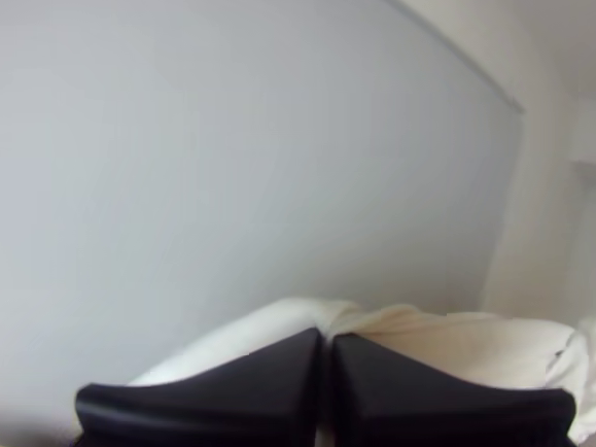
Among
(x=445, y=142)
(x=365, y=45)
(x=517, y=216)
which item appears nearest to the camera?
(x=365, y=45)

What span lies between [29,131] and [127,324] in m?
0.46

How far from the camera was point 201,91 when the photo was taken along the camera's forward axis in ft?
2.22

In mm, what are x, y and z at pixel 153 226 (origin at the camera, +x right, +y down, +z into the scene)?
(-293, 2, 681)

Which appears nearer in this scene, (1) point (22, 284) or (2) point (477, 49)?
(1) point (22, 284)

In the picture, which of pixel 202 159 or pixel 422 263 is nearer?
pixel 202 159

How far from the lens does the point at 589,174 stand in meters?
1.44

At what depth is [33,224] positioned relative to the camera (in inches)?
22.64

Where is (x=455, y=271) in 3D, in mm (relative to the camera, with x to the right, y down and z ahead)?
(504, 150, 1054)

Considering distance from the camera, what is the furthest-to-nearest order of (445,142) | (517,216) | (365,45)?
(517,216) → (445,142) → (365,45)

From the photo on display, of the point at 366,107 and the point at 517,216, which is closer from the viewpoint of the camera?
the point at 366,107

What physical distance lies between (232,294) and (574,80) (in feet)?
6.00

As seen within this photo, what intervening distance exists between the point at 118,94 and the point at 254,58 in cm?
29.5

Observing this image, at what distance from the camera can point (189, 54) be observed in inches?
25.66

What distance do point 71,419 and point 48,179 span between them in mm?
562

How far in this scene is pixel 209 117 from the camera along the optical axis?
69.3 cm

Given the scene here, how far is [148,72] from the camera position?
2.054ft

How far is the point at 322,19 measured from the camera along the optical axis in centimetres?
75.2

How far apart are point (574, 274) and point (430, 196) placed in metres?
1.34

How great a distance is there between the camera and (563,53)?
1.14 metres

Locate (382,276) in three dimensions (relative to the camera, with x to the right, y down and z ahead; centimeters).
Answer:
(22.7, 14.2, 93.1)

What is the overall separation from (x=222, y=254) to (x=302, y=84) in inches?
16.29

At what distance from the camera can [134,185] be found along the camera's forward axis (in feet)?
2.14
